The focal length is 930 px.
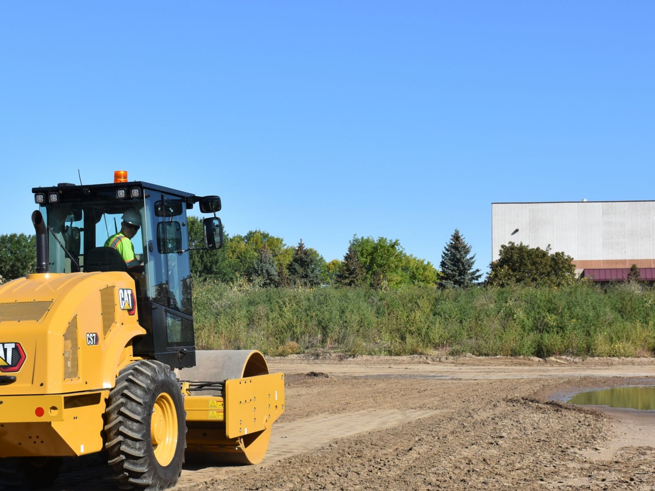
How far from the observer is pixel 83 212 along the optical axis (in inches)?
383

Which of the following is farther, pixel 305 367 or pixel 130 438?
pixel 305 367

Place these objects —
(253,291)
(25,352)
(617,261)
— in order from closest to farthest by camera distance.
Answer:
1. (25,352)
2. (253,291)
3. (617,261)

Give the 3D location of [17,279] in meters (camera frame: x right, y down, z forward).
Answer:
(-2.77, 0.31, 8.23)

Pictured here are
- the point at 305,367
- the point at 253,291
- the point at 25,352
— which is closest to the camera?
the point at 25,352

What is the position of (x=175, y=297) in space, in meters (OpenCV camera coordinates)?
(-1.67, 0.58, 10.17)

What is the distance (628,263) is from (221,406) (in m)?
70.6

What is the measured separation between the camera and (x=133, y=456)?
8.47m

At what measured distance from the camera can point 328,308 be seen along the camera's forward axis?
34.3m

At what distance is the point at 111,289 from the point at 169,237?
1295 mm

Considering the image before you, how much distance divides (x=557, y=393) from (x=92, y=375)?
561 inches

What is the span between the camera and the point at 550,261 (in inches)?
2710

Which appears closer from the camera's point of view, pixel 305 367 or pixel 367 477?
pixel 367 477

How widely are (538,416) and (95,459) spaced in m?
7.75

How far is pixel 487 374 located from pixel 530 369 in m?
1.97

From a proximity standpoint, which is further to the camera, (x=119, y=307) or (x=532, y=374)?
(x=532, y=374)

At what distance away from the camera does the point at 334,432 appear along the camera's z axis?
13.9 metres

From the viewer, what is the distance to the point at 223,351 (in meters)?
11.0

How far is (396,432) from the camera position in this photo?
44.5 ft

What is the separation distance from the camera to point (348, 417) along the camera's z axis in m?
15.9

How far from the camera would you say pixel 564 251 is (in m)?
75.5

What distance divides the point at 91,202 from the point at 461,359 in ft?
75.9

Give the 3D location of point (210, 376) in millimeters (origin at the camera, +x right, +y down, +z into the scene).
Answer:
(-1361, 1526, 10741)
